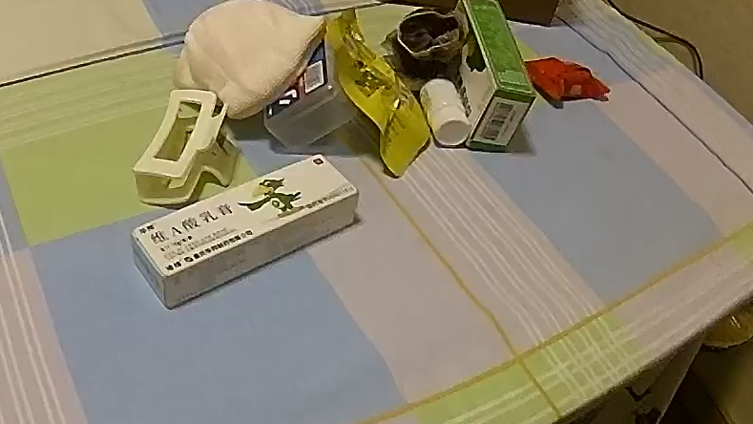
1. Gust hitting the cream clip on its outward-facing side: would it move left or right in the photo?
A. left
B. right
B
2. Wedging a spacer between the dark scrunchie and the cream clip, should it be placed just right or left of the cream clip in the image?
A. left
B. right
B
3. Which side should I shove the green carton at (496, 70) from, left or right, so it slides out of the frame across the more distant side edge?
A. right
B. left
A
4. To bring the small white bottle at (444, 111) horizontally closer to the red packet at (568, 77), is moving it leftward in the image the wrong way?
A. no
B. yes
B
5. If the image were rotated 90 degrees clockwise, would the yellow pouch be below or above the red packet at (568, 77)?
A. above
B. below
A
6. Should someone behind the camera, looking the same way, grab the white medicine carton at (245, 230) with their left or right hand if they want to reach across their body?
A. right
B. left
A
